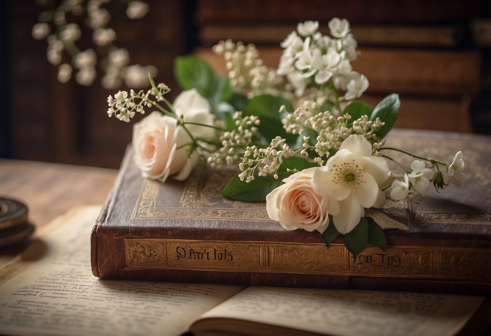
how far away is the white flower bud cluster at <328, 128> from the white five-petal flower at <352, 181>
About 5.0cm.
How long is the floral bouquet in reality?
I'd put the floral bouquet at 27.5cm.
I'm curious how long the white five-petal flower at <352, 181> is.
Around 6.7cm, longest side.
